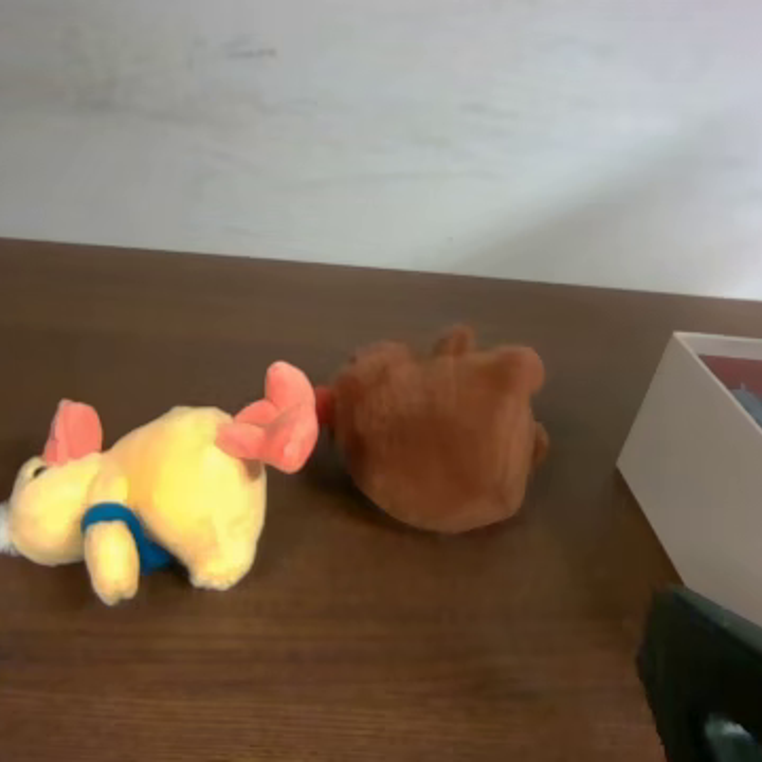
Taken left-right from the claw, the brown plush toy is located 57 mm right.
Counting only the direction the gripper points, the brown plush toy is ahead of the jaw tips by 210 mm.
